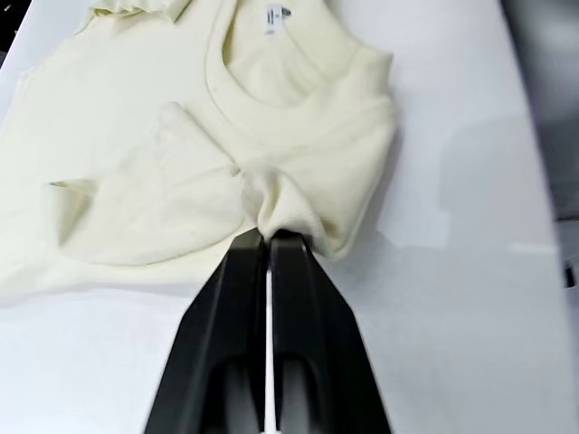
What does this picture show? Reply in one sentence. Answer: A black gripper is pinching a fold of a cream-coloured shirt on a white surface.
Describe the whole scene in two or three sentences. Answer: A pale cream shirt lies crumpled and partly folded on a smooth white surface, with its neckline and a small label near the top. Two black gripper fingers reach in from the bottom and meet at a bunched fold of the fabric. A darker grey area is visible past the edge of the surface on the right.
From the camera, how far is the surface at (x=396, y=224) (inches)? Answer: 4.9 inches.
The surface at (x=137, y=167) is less than 4 inches from camera, true? Answer: No.
which one is more distant the T-shirt at (x=298, y=136) or the surface at (x=231, y=94) Answer: The surface at (x=231, y=94).
Is the surface at (x=224, y=229) or the surface at (x=109, y=45) the nearer one? Answer: The surface at (x=224, y=229).
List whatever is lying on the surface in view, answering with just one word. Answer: Shirt
